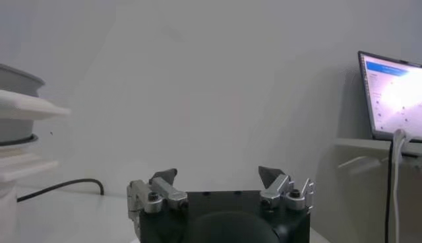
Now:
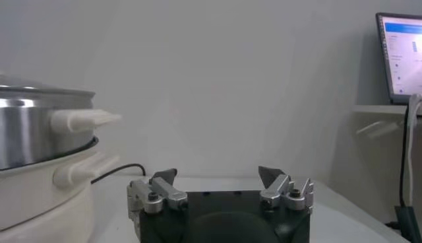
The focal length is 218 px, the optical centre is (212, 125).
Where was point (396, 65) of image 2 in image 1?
[377, 102]
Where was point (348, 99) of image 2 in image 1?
[330, 132]
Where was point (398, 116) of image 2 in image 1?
[381, 153]
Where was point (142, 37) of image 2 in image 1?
[123, 42]
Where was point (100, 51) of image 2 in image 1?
[73, 50]
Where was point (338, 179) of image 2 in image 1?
[317, 216]
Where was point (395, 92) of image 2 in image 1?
[376, 128]
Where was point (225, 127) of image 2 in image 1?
[201, 148]
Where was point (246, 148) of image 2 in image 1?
[222, 173]
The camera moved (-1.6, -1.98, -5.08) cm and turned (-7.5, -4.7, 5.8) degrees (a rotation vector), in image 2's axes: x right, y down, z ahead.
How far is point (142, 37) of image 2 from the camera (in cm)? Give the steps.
In image 1: (123, 42)
Lens distortion: small
Without the rotation = (123, 42) rotated by (7.5, 4.7, -5.8) degrees = (129, 20)
Disparity in y = 20 - 37 = -17 px
Pixels from centre = 20 - 125 = -105 px
Depth = (focal length × move down - pixels from centre × move ahead) / disparity = (218 × (-1.98) - (-105) × (-5.08)) / (-17) = (-431.64 - 533.4) / (-17) = -965.04 / (-17) = 56.8 cm
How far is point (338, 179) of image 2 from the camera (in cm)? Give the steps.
In image 1: (317, 216)
Lens distortion: small
Without the rotation = (317, 216) rotated by (7.5, 4.7, -5.8) degrees = (342, 176)
Disparity in x = 342 - 338 = 4 px, too small to triangulate
Depth by eye ≈ 67.3 cm
